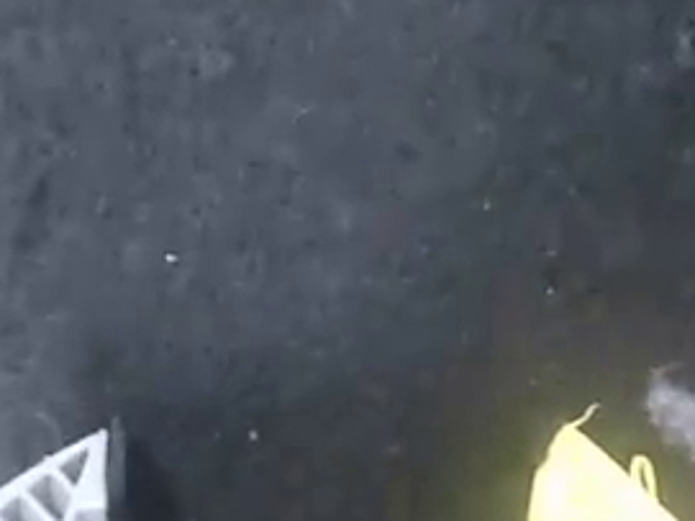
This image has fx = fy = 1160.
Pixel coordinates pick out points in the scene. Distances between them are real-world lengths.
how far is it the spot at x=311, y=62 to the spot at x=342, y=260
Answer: 0.8 in
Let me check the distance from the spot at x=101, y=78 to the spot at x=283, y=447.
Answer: 1.7 in
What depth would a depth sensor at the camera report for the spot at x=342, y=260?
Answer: 4.8 in
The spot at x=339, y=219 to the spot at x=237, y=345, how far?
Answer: 0.7 in
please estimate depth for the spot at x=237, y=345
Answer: 4.7 in
